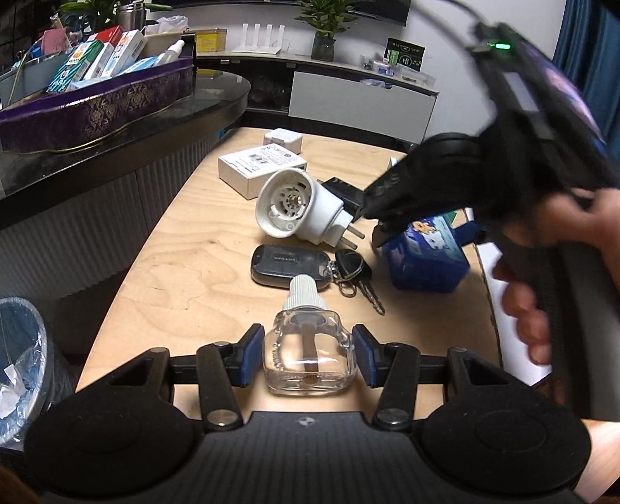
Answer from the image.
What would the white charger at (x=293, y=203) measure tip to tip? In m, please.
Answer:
0.071 m
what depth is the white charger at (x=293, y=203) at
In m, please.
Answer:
0.215 m
